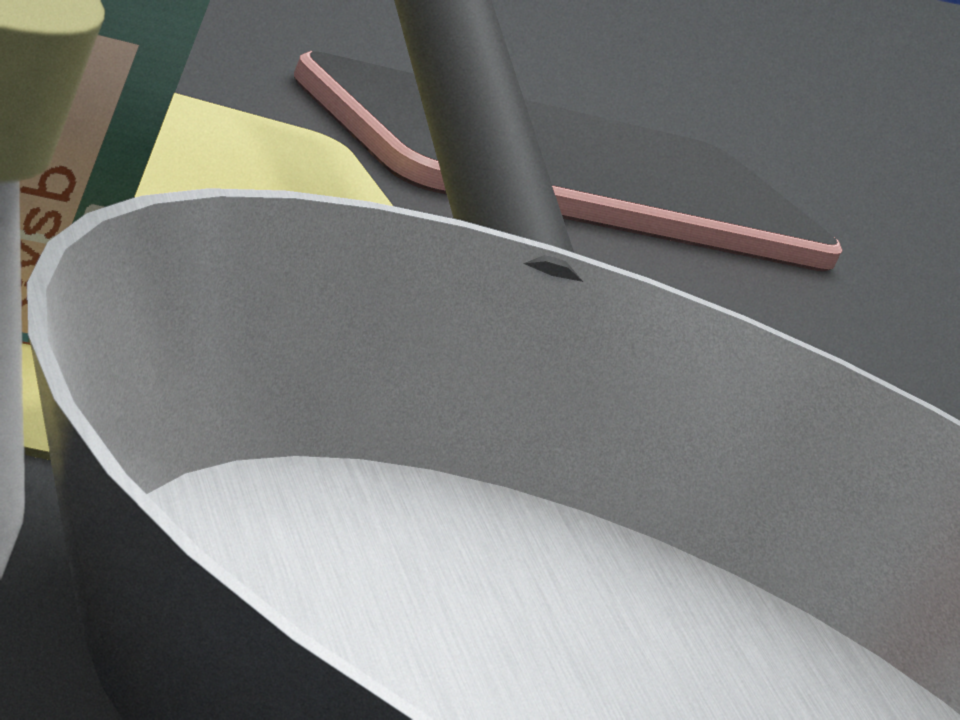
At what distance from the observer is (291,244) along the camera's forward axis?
549 mm

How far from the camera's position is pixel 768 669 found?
0.545 meters

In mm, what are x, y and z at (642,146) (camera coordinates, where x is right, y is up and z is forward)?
(47, 61, 855)

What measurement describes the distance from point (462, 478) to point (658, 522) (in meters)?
0.041

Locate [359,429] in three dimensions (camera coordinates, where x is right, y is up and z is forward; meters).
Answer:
(-0.023, -0.013, 0.560)

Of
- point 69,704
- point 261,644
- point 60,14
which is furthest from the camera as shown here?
point 69,704

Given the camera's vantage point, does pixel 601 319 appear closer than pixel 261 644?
No

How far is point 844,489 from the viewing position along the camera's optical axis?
23.00 inches

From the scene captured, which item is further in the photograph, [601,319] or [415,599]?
[601,319]

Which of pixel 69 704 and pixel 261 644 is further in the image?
pixel 69 704

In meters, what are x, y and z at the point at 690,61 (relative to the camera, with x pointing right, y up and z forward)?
(0.072, 0.103, 1.026)

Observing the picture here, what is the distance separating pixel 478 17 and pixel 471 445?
12.9cm

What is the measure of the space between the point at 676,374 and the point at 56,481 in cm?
17.5

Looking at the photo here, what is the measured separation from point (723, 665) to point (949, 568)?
0.201ft

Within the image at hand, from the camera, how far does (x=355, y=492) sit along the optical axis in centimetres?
54.4

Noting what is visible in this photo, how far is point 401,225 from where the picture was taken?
56.7 cm

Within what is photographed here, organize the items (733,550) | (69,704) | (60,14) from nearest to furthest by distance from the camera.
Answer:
(60,14) → (69,704) → (733,550)

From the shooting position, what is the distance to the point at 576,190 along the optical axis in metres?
0.783

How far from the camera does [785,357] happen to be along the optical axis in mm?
591

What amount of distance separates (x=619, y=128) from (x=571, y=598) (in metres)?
0.343

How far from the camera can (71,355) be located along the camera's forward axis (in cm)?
47.2

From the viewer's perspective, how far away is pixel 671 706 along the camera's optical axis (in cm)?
51.3

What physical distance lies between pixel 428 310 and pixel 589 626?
0.247ft
